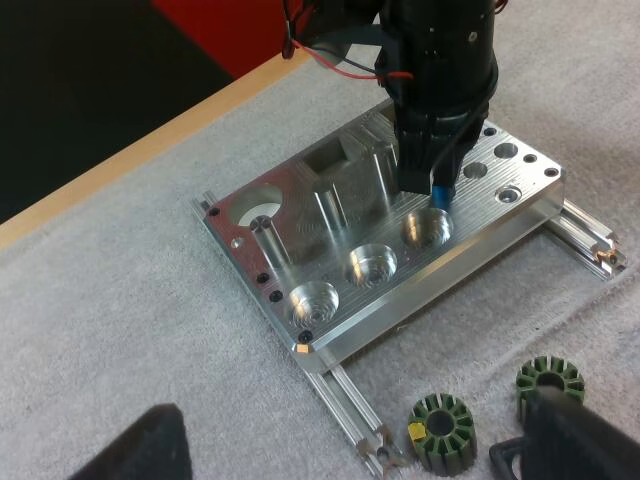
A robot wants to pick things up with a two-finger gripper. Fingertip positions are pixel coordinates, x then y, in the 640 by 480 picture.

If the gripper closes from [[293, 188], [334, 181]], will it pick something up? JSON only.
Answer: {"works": false, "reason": "misses"}

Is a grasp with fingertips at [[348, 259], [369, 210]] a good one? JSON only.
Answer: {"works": false, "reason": "misses"}

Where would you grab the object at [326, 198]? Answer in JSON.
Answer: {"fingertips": [[309, 221], [355, 204]]}

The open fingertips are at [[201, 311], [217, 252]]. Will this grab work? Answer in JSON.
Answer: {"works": false, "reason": "misses"}

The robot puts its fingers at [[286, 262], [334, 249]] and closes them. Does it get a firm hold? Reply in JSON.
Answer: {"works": false, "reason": "finger_hits_object"}

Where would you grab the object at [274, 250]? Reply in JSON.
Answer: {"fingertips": [[250, 261], [296, 238]]}

